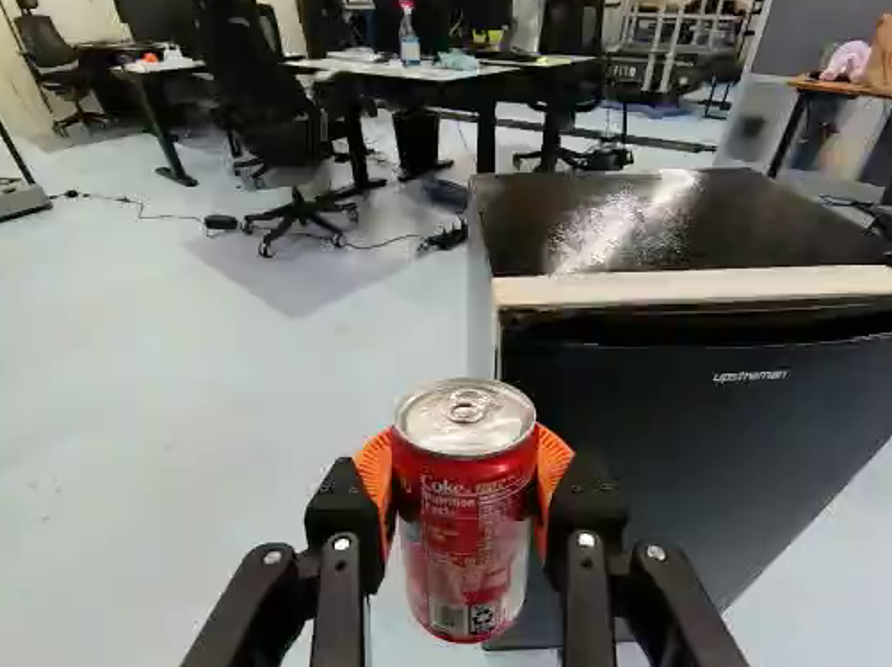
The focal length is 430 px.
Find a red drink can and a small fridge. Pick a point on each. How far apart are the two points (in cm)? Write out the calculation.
Red drink can: pixel (462, 434), depth: about 14.5 cm
Small fridge: pixel (704, 328), depth: about 38.2 cm
Gap across the image: about 22.3 cm
Depth gap = 38.2 - 14.5 = 23.7 cm
Total distance = sqrt(gap across the image^2 + depth gap^2) = sqrt(22.3^2 + 23.7^2) = 32.5 cm
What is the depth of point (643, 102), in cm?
512.5
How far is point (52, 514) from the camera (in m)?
1.089
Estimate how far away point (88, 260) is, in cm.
224.9
